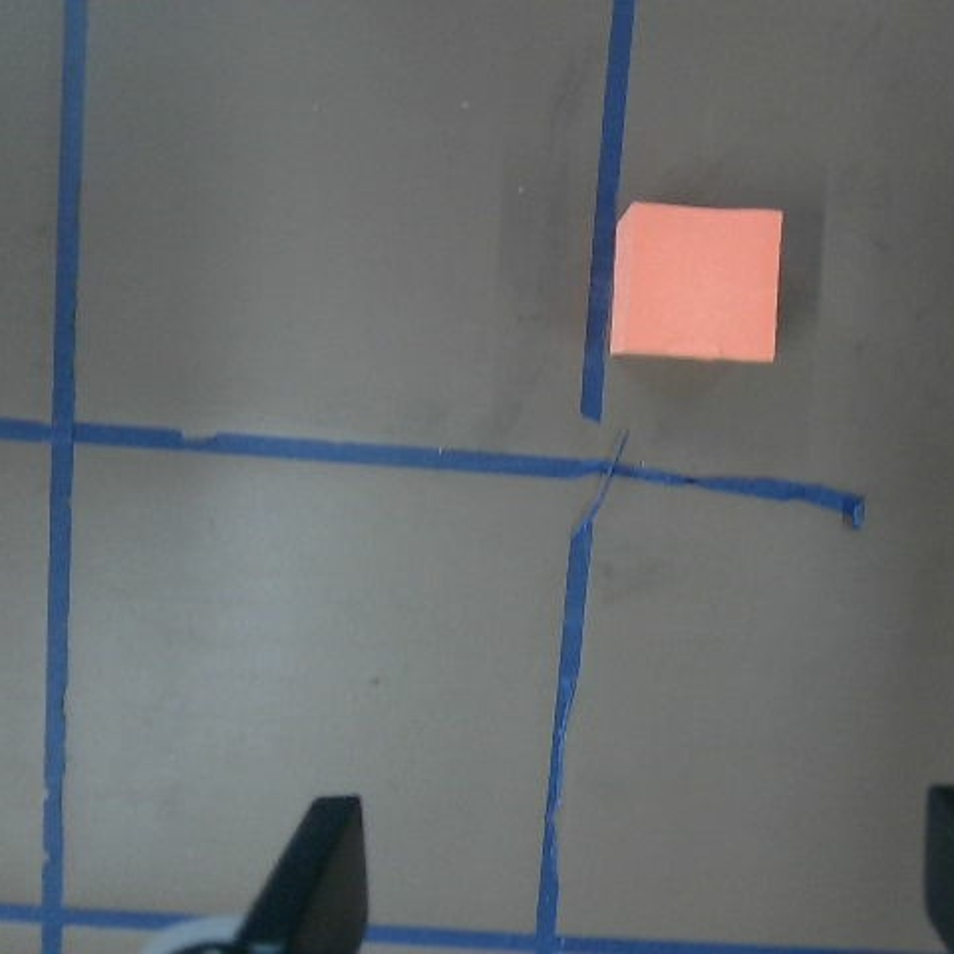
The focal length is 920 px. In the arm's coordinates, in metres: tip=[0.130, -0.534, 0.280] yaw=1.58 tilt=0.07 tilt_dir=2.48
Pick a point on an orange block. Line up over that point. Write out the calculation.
Orange block: pixel (696, 269)
Going straight down, the gripper lands at: (574, 573)
Error right in the picture ≈ 0.050 m
Error up in the picture ≈ 0.132 m
Picture right, in the arm's axes = (cos(yaw), sin(yaw)) = (cos(1.58), sin(1.58)) = (-0.009, 1.000)
Picture up, in the arm's axes = (-sin(yaw), cos(yaw)) = (-1.000, -0.009)
Move = error right · picture right + error up · picture up = 0.050 · (-0.009, 1.000) + 0.132 · (-1.000, -0.009) = (-0.132, 0.049) m
Target = tip + move = (0.130, -0.534) + (-0.132, 0.049) = (-0.002, -0.485) m
Distance to move = √((-0.132)² + 0.049²) = 0.141 m
Lined up to begin with (within 0.02 m)? 0.141 ≥ 0.02, so no
